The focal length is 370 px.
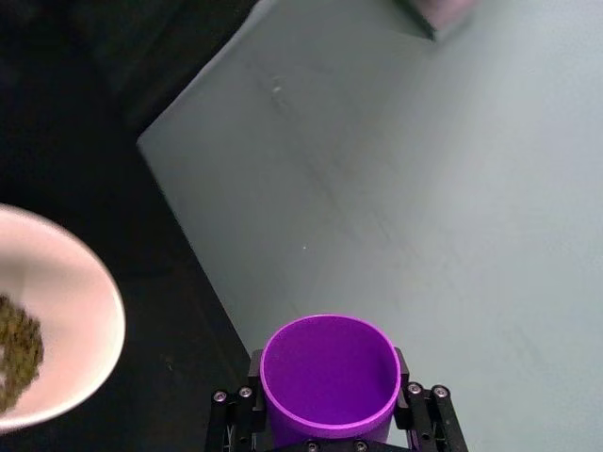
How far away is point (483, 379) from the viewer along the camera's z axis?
2.052ft

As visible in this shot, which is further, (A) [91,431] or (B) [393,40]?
(B) [393,40]

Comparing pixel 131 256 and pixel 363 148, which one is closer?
pixel 131 256

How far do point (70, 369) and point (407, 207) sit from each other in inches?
22.87

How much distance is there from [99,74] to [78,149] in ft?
0.694

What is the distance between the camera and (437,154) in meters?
0.671

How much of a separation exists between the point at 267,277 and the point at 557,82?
2.070 ft

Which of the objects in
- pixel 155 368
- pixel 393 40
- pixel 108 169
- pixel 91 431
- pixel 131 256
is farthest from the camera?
pixel 393 40

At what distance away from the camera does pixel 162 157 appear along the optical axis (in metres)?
0.902

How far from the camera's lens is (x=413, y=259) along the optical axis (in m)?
0.678

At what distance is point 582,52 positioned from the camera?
0.601 meters

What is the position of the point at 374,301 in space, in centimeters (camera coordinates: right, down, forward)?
(13.9, 14.2, 70.0)

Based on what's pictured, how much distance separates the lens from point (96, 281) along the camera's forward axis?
0.850ft

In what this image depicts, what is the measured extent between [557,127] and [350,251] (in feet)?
1.336

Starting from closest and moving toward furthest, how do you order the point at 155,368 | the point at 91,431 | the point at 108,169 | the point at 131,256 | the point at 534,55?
the point at 91,431
the point at 155,368
the point at 131,256
the point at 108,169
the point at 534,55

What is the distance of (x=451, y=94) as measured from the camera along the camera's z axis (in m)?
0.668

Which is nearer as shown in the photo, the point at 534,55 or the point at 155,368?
the point at 155,368

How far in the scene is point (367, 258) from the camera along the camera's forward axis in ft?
2.322

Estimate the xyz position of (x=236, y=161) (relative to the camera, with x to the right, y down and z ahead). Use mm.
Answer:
(-144, -145, 824)

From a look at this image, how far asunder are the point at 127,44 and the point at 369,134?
21.05 inches

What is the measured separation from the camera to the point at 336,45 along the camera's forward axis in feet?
2.469

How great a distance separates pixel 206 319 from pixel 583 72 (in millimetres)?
694

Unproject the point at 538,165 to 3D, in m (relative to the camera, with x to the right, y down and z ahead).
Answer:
(0.395, -0.102, 0.612)
